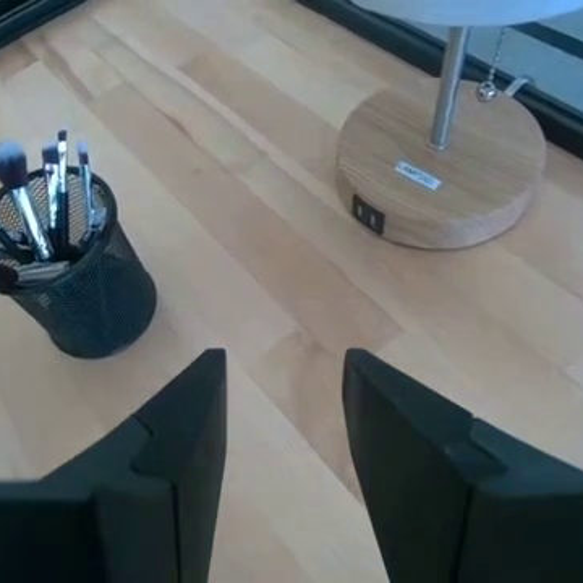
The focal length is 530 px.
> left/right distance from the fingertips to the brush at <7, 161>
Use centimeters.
13.5cm to the left
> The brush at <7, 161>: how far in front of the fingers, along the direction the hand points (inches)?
7.5in
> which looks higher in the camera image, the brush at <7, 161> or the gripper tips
the brush at <7, 161>
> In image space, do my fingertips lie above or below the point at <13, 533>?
above
